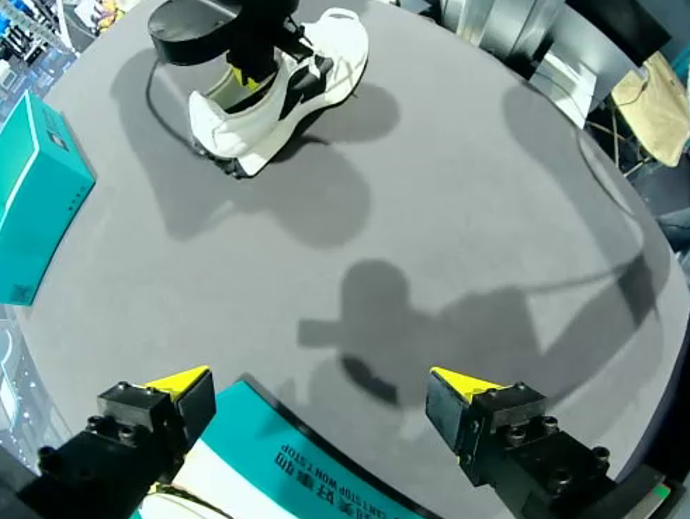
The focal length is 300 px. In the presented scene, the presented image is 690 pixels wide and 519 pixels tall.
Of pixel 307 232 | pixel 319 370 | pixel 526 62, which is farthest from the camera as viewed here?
pixel 526 62

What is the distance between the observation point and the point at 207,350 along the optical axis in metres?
0.309

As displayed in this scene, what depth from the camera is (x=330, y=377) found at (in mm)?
302

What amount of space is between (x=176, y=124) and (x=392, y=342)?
16.99 inches

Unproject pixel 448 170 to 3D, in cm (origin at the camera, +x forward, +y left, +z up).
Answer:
(34.0, -12.8, 10.9)

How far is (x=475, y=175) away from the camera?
0.338 metres

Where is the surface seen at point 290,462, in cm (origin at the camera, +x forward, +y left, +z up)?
(21.8, 4.8, -18.0)

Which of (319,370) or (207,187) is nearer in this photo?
(319,370)

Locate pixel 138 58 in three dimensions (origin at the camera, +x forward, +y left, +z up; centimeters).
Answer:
(41.5, 44.3, 44.4)

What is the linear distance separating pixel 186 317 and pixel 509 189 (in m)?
0.433

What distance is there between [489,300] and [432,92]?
291mm

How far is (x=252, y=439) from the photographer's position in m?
0.213

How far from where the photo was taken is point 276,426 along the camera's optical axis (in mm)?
261

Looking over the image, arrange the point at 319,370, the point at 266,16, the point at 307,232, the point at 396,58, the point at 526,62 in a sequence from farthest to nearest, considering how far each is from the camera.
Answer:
the point at 526,62
the point at 396,58
the point at 307,232
the point at 319,370
the point at 266,16

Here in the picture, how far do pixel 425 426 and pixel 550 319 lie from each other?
0.202m

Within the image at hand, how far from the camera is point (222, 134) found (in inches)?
10.67

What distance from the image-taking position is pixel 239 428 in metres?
0.215

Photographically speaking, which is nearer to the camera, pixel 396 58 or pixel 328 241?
pixel 328 241

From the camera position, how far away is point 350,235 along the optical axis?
0.329 meters

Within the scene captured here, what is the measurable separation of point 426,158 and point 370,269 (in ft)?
0.510

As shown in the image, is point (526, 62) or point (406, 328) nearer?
point (406, 328)

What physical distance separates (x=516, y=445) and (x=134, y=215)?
1.517 ft

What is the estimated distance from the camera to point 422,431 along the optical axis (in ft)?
0.941
